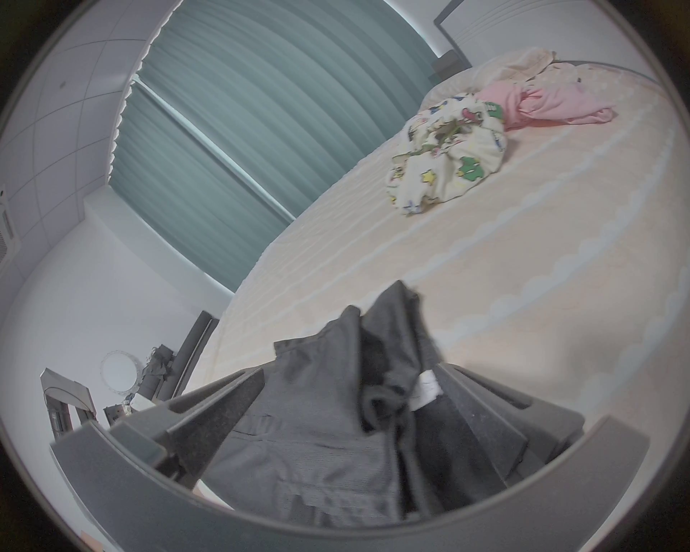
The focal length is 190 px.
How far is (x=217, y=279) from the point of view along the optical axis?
2.229 meters

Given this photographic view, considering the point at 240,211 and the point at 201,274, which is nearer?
the point at 240,211

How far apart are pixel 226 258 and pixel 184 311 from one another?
91.9 cm

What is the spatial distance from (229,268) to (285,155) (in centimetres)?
151.2

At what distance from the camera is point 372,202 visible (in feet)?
1.327

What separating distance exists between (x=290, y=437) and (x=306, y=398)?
0.147ft

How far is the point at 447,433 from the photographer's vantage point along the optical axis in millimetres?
81

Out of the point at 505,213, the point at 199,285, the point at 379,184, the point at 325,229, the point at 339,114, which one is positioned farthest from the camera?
the point at 199,285

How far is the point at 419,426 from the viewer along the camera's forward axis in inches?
3.70

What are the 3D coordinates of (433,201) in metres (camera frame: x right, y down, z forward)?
(0.120, -0.101, 0.225)

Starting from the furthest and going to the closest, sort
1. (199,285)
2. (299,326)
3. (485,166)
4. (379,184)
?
(199,285) > (379,184) > (299,326) > (485,166)

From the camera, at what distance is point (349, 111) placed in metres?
1.118

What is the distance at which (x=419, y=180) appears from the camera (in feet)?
0.702

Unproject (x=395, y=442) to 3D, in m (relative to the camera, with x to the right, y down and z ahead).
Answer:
(0.031, 0.103, 0.089)

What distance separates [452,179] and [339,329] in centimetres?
23.8

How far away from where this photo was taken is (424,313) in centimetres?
15.1

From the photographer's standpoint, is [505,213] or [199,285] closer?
[505,213]

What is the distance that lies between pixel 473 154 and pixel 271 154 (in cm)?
161.6

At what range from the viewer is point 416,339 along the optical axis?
0.443 ft

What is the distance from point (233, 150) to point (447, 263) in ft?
6.150

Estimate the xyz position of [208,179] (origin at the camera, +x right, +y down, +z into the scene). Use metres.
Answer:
(-1.295, -0.921, 1.405)

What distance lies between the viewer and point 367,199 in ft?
1.462

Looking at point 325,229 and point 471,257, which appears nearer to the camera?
point 471,257
